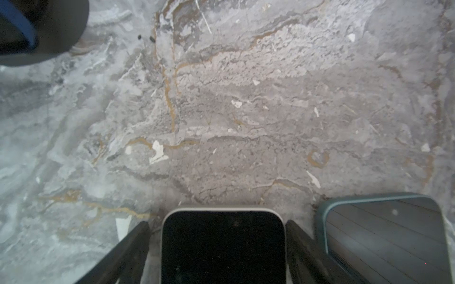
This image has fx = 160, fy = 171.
[INFO] the dark phone at (218, 246) horizontal offset from tool tip (inches; use signs: + is right): 0.1
